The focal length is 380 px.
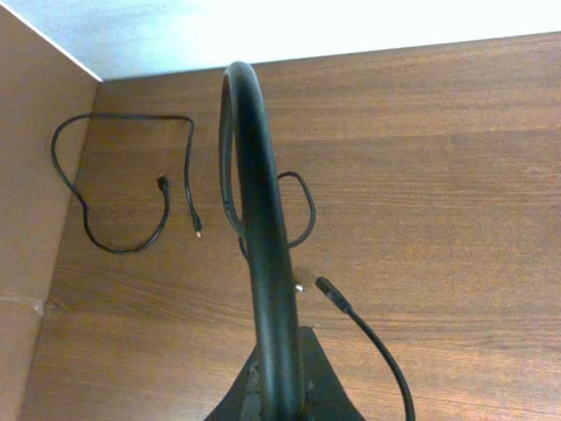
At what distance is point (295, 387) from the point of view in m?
0.061

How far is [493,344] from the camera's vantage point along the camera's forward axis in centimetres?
42.3

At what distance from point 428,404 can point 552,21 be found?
1.714ft

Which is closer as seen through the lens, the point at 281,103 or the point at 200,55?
the point at 281,103

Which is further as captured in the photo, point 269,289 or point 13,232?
point 13,232

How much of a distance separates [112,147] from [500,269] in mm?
635

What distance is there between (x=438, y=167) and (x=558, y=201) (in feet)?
0.477

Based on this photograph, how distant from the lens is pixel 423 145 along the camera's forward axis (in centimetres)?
51.5

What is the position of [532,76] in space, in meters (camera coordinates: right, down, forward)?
(0.343, -0.182, 0.498)

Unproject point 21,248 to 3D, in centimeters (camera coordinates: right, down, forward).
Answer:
(-39.3, 5.8, 59.0)

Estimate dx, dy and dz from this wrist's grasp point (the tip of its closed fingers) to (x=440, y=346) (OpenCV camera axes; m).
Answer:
(0.186, 0.127, 0.344)

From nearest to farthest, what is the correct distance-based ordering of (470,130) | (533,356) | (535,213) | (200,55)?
1. (533,356)
2. (535,213)
3. (470,130)
4. (200,55)

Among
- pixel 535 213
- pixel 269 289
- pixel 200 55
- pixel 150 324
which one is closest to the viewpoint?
pixel 269 289

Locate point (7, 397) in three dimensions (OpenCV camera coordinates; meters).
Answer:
(-0.398, 0.273, 0.567)

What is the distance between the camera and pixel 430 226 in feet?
1.580

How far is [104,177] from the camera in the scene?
66.7 centimetres

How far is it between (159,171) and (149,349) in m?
0.277

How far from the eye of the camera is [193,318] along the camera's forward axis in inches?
21.35

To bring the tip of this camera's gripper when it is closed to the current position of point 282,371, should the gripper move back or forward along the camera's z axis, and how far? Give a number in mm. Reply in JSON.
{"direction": "back", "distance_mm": 34}

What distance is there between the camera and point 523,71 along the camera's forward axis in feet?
1.651

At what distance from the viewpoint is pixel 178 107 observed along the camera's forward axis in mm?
665

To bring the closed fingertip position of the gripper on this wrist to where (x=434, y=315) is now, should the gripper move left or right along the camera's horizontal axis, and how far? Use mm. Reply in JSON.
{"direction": "right", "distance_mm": 183}

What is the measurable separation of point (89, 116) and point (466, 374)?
73.0cm

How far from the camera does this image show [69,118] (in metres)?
0.666

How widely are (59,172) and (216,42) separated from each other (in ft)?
1.123

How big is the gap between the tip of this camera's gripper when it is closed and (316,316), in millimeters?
412
